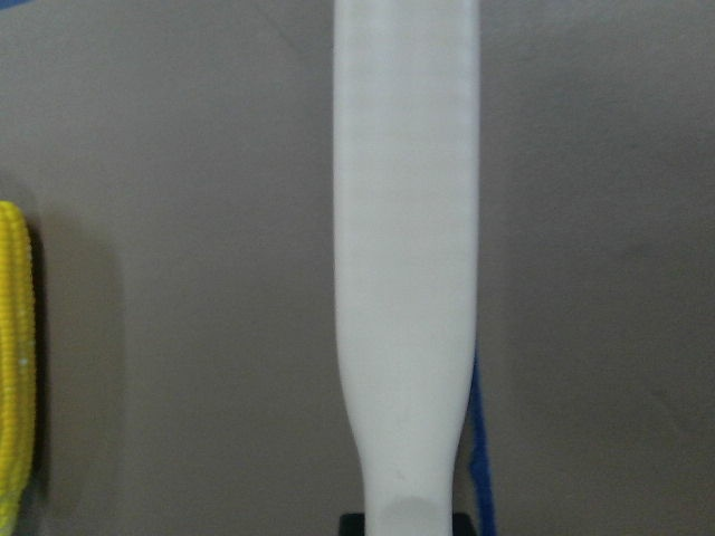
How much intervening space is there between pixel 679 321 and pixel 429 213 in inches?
5.36

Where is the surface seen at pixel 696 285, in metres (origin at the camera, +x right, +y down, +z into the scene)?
(0.132, 0.007, 0.202)

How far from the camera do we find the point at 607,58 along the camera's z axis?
208mm

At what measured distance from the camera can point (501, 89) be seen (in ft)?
0.720

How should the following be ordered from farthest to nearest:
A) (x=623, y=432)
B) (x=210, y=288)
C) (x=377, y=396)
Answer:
(x=210, y=288)
(x=623, y=432)
(x=377, y=396)

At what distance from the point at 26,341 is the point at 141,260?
8.3cm

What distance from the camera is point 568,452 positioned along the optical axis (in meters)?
0.216

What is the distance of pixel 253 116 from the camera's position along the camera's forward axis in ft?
0.824

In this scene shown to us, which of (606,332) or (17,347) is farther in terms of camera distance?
(17,347)

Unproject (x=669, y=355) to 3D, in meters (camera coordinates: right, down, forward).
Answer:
(0.124, 0.036, 0.205)

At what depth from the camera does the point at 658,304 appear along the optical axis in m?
0.206

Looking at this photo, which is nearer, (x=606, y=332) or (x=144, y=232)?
(x=606, y=332)

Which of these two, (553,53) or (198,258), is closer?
(553,53)

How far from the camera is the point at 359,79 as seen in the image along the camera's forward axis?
132 mm

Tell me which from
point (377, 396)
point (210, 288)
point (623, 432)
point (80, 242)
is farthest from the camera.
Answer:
point (80, 242)

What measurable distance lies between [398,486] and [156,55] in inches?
9.45

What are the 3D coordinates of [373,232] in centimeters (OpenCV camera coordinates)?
(0.4, -0.9, 13.1)

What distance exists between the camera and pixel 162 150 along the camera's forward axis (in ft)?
0.870

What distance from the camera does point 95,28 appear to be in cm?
27.4

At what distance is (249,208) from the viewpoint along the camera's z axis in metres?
0.253

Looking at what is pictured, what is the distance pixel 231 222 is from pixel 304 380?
8.5 cm

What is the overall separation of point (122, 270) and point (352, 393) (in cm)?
19.0

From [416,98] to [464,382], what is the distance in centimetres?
7.4
